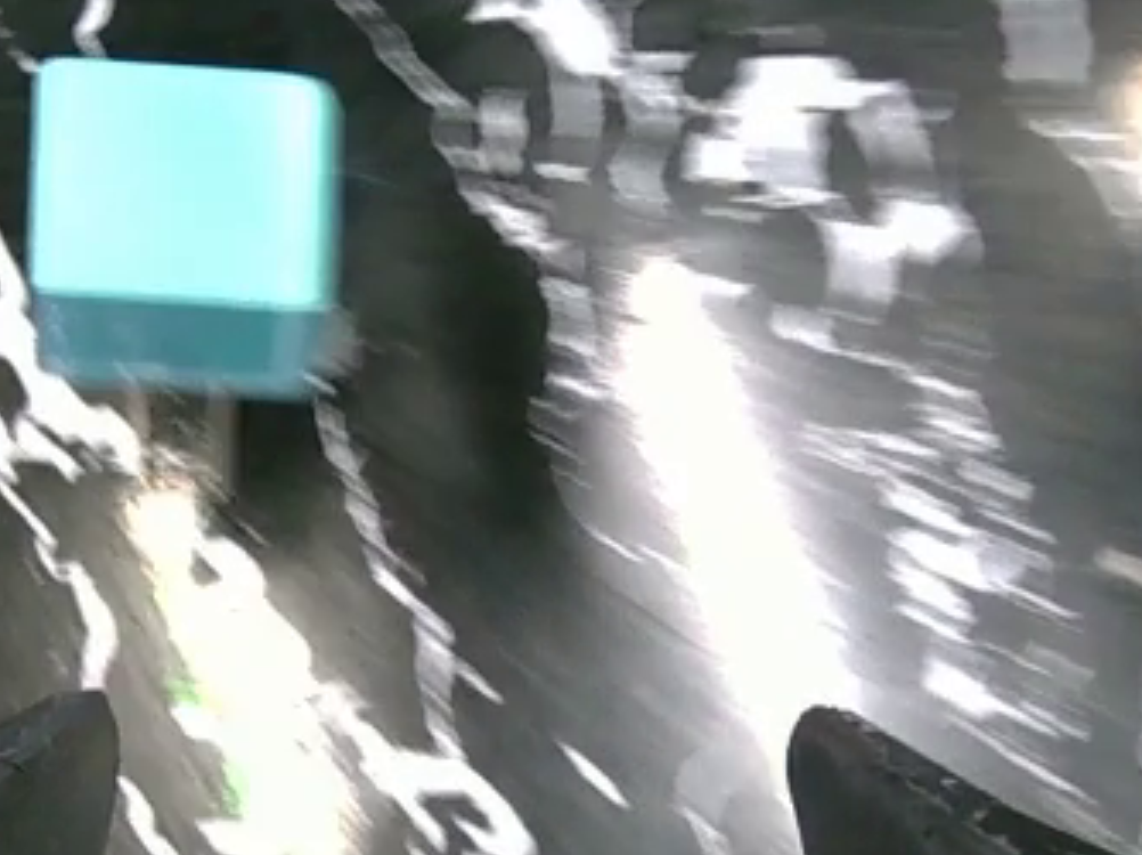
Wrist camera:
Prompt: teleop here, will the small teal-blue cube-shaped plug fit between the pads at 4 inches open? Answer yes or no.
Response: Yes

Prompt: Tell me the distance from the camera to the small teal-blue cube-shaped plug. Measure in inches. Roughly is fine. Number only.
Response: 7

